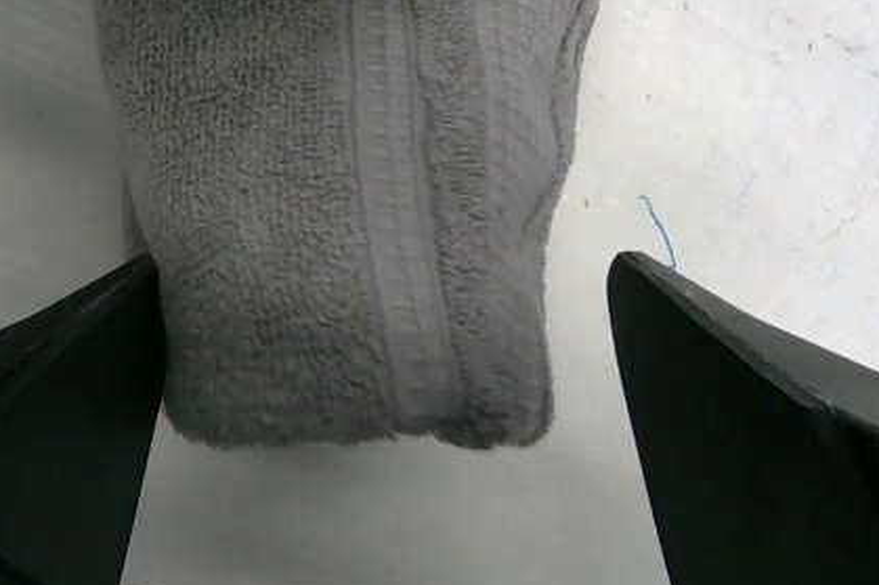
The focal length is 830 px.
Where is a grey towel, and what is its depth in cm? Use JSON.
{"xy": [349, 120], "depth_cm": 12.7}
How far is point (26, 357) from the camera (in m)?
0.094
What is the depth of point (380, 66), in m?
0.129
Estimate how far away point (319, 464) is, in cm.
20.9
